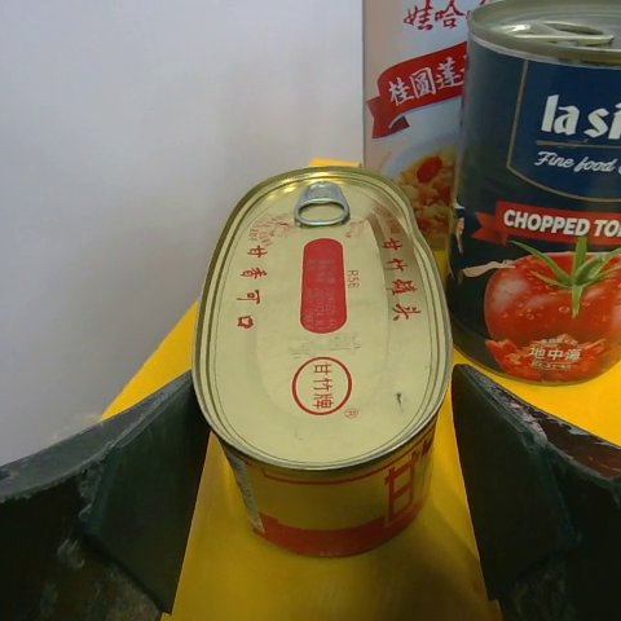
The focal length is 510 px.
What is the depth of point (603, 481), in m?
0.066
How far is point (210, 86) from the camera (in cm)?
29.0
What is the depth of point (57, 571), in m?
0.067
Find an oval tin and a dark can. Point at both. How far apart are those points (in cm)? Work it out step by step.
Oval tin: pixel (322, 365), depth ≈ 11.1 cm
Dark can: pixel (602, 104), depth ≈ 11.6 cm
Difference in the image plane ≈ 8.8 cm
Depth difference = 11.6 - 11.1 = 0.5 cm
Straight-line distance = sqrt(difference in the image plane^2 + depth difference^2) = sqrt(8.8^2 + 0.5^2) = 8.8 cm
